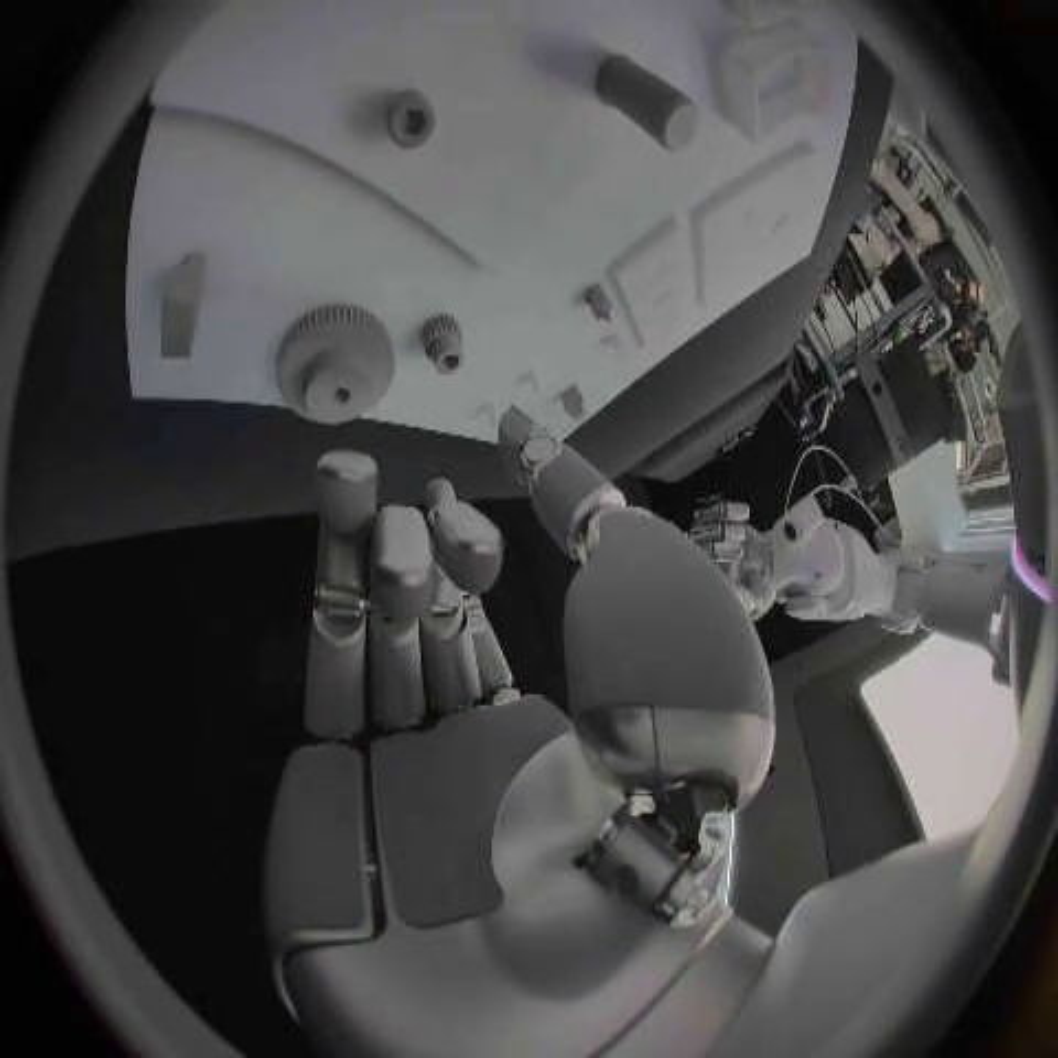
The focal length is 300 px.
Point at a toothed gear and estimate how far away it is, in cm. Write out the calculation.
Location: (336, 362)
Endpoints: (336, 305), (336, 422)
Size in the image = 422 - 305 = 117 px
True size: about 4.7 cm
Depth = focal length * true size / size in the image = 300 * 4.7 / 117 = 12.1 cm
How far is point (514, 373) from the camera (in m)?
0.211
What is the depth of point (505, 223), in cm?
10.1
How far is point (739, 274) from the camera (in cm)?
18.5
